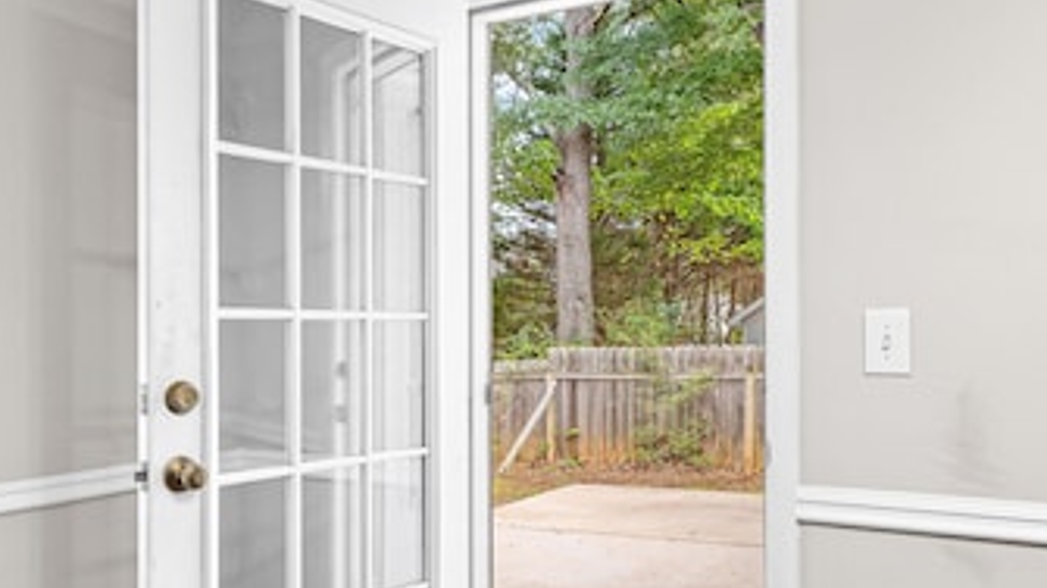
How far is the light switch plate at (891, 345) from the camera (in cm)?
186.0
